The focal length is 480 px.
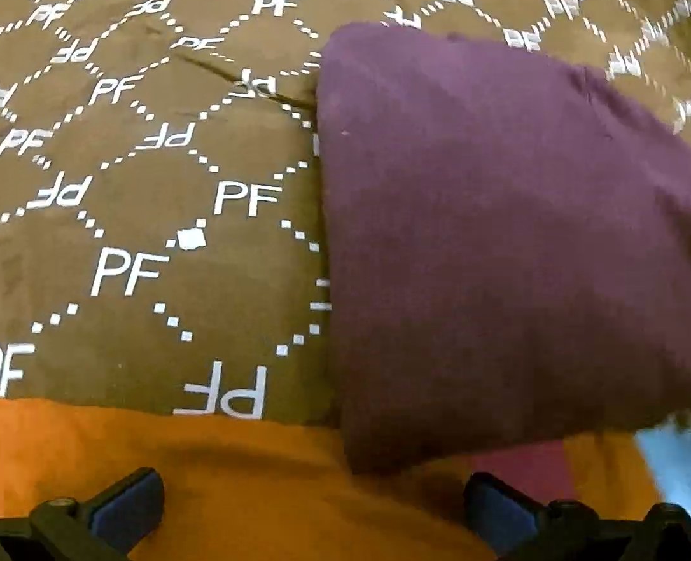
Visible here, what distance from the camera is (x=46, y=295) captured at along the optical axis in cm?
17.9

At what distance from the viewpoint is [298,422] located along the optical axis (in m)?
0.17

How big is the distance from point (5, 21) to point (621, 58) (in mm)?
535

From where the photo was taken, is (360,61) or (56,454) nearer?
(56,454)

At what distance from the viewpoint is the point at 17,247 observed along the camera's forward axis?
19.0cm

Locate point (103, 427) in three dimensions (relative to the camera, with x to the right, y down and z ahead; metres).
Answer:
(-0.088, 0.051, 0.149)

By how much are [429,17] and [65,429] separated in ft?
1.25

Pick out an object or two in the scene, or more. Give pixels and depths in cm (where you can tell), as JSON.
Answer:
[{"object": "maroon garment", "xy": [520, 251]}, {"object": "cover", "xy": [246, 493], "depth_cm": 14.1}]

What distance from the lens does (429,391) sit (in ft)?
0.50

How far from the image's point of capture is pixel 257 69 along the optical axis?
0.962ft

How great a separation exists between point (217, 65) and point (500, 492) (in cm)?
30.1

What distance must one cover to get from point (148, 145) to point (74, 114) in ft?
0.25

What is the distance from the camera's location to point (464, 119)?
202mm

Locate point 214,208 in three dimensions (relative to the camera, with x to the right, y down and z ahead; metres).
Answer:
(-0.063, -0.036, 0.225)

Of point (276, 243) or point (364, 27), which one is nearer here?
point (276, 243)

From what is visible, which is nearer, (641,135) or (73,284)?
(73,284)

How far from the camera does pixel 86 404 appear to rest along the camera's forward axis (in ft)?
0.51

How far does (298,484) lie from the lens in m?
0.15
